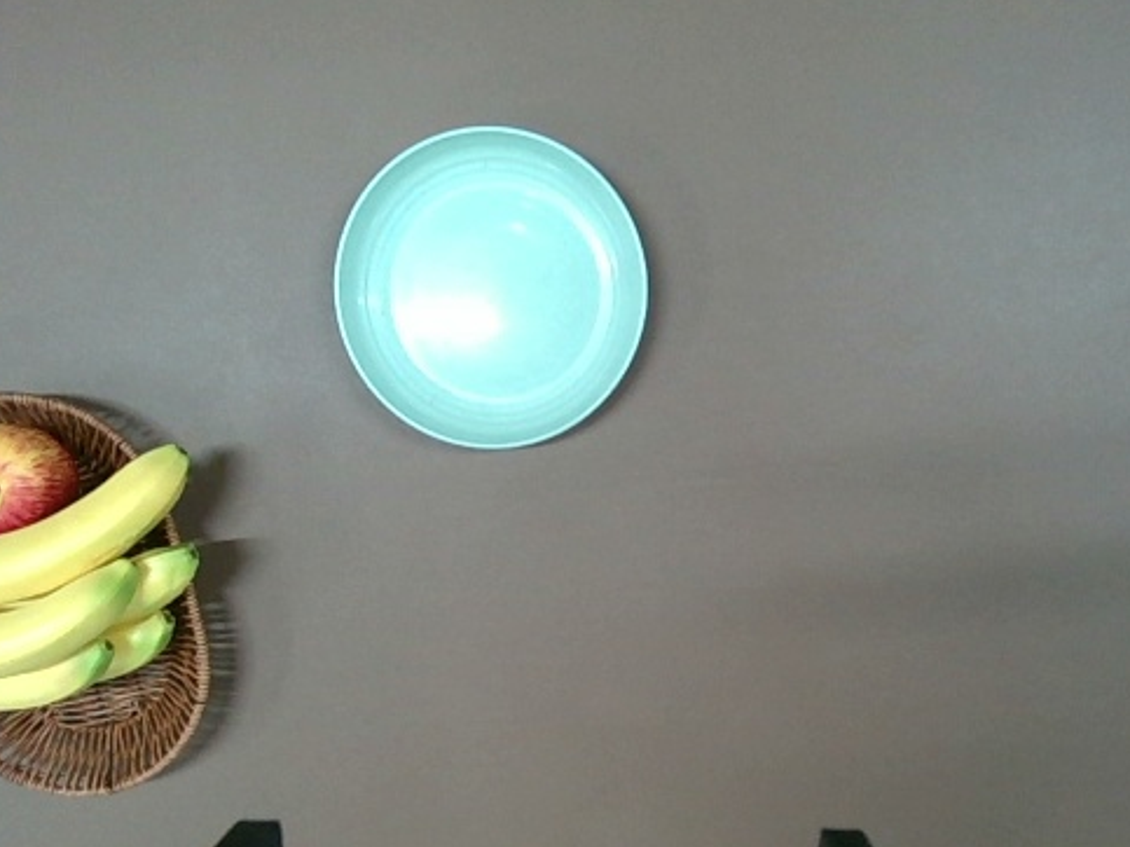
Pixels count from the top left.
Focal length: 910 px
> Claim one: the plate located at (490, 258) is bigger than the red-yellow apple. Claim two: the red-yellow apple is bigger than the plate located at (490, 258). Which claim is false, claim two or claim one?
Claim two.
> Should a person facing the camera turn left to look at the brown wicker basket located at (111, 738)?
No.
